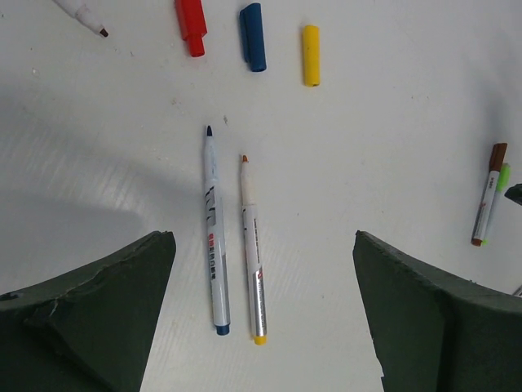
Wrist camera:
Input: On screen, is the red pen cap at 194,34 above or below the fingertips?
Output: Above
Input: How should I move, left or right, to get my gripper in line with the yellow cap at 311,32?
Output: Right
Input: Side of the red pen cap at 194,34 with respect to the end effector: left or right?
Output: Left
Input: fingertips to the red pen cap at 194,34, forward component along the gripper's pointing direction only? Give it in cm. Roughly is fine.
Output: About 11 cm
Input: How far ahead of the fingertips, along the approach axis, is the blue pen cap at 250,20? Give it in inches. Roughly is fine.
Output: About 5 in
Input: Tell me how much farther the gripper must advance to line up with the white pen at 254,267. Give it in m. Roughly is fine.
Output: About 0.02 m
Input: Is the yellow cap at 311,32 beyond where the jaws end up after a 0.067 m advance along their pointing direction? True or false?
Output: True
